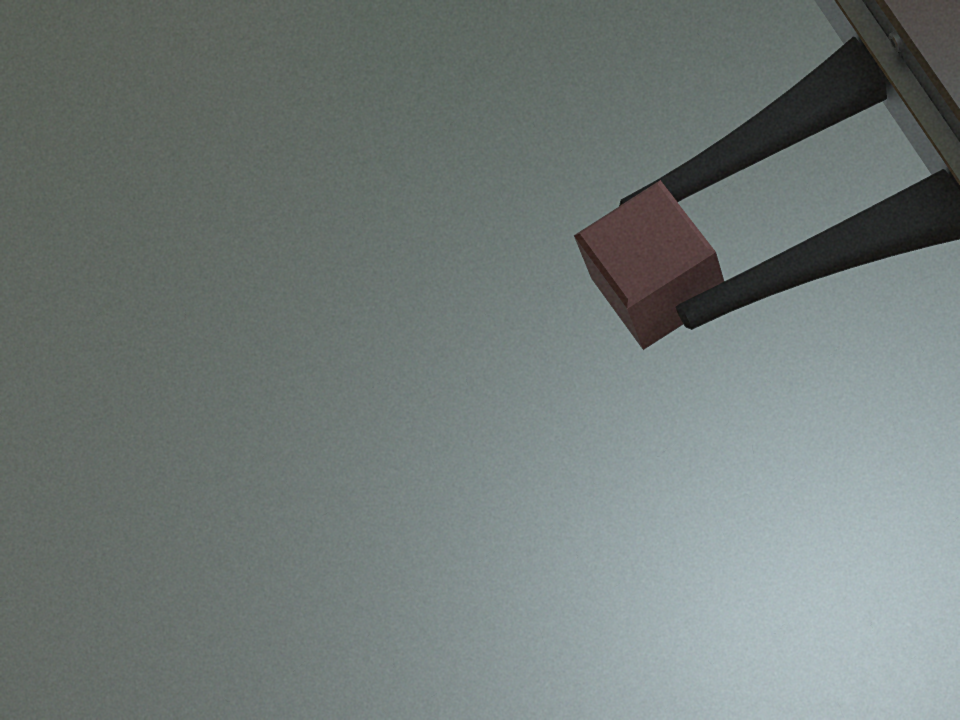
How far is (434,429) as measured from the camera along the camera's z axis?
5.071 feet

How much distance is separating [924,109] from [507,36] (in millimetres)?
1203

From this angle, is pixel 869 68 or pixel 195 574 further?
pixel 195 574

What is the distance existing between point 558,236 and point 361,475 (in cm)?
25.0

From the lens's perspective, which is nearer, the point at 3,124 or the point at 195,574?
the point at 195,574

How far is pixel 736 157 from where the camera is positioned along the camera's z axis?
487 millimetres

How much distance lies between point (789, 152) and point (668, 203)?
117.8 cm

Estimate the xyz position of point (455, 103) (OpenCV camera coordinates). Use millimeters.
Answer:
(-20, -209, 1635)

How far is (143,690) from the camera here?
147.6 cm

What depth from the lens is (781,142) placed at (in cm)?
48.8

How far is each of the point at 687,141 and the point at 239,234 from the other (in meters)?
0.369

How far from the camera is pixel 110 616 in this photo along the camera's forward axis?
4.899 ft

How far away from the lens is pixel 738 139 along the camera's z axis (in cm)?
48.8

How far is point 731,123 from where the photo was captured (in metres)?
1.635

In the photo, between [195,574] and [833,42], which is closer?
[195,574]

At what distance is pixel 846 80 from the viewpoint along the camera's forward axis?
48.7cm

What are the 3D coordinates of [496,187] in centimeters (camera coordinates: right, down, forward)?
(1.3, -13.8, 161.2)
